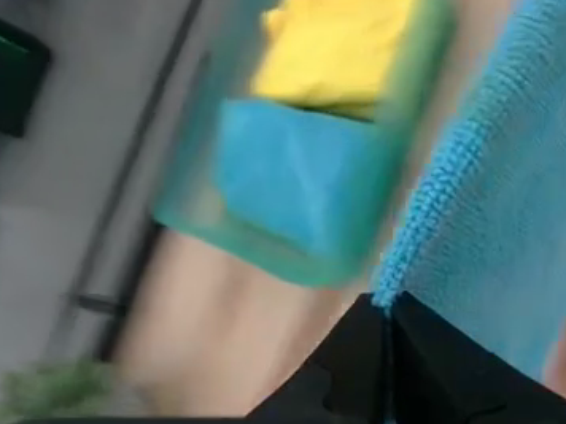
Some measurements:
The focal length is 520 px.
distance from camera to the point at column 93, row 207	221.6 cm.
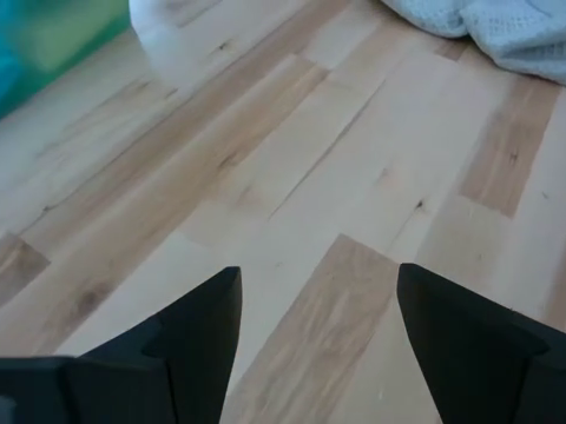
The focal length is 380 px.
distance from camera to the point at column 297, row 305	21.3 cm.
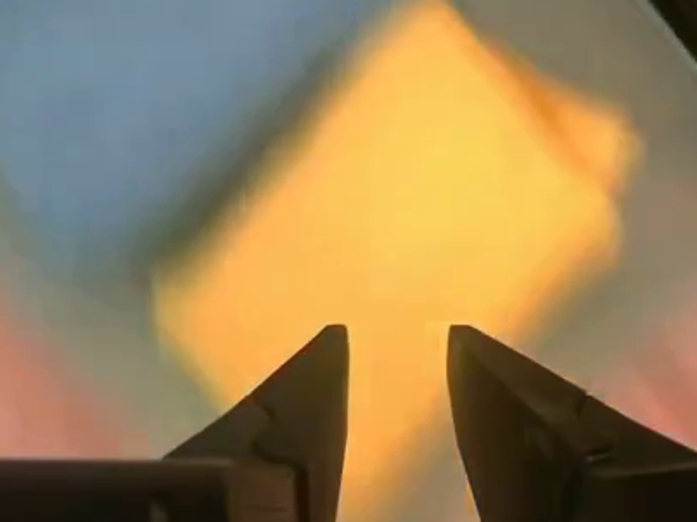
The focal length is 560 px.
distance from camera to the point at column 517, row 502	7.5 cm.
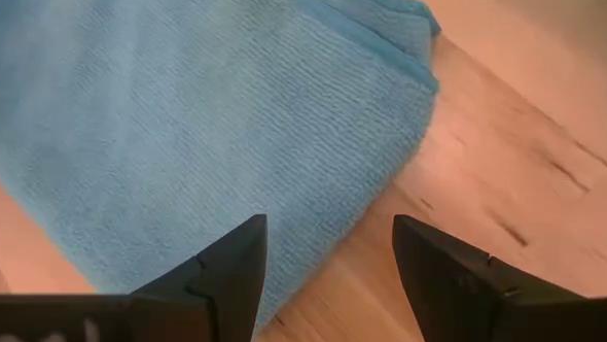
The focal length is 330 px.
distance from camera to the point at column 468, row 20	12.8 cm.
